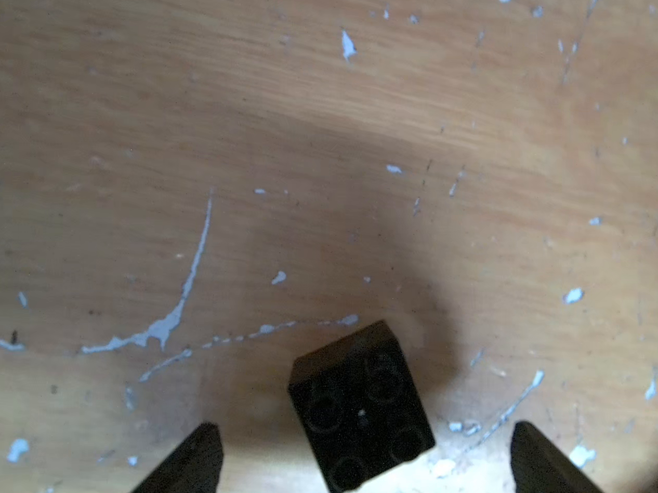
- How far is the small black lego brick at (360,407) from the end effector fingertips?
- Approx. 1.1 cm.
